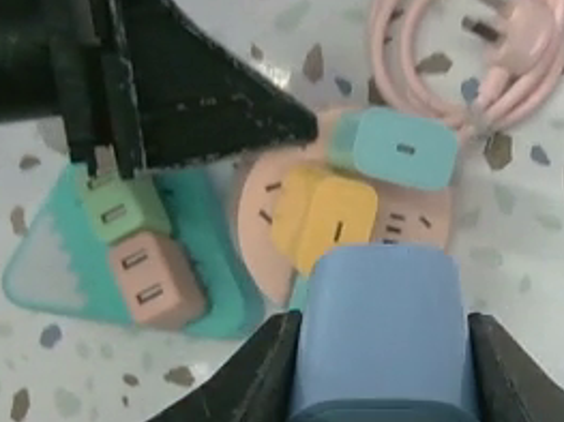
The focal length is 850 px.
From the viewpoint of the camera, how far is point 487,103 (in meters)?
0.406

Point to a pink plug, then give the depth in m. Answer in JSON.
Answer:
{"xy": [151, 281], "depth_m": 0.389}

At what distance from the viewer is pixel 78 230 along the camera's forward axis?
0.449 metres

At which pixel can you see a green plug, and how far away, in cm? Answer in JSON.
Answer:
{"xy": [125, 213], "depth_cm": 39.9}

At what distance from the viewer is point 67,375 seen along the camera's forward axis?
500 mm

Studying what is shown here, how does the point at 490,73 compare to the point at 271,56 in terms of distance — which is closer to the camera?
the point at 490,73

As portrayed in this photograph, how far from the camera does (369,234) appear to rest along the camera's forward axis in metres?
0.358

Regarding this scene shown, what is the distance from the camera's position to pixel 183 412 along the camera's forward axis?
9.9 cm

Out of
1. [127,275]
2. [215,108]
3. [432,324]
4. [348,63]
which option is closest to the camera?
[432,324]

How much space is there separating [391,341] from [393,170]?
0.718 ft

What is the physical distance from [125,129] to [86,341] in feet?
0.691

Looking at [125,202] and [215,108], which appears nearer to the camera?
[215,108]

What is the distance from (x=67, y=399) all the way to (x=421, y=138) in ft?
0.916

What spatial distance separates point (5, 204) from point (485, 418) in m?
0.463

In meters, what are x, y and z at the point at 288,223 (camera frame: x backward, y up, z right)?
(-0.347, -0.005, 0.003)

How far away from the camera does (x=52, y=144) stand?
52.1cm

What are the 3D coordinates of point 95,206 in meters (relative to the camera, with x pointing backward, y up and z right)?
(-0.406, 0.002, -0.085)

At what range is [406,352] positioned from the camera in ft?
0.370

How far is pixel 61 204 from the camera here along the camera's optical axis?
1.494 ft
